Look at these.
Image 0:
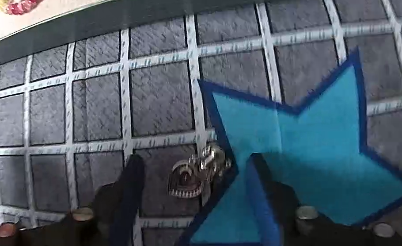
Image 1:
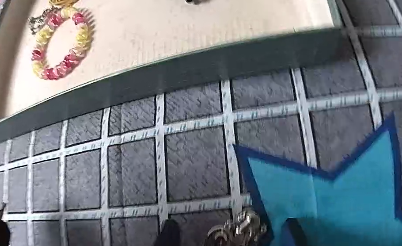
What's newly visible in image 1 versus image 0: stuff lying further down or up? up
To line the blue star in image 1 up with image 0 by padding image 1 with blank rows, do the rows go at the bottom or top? bottom
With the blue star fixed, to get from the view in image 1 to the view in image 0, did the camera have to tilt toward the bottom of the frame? yes
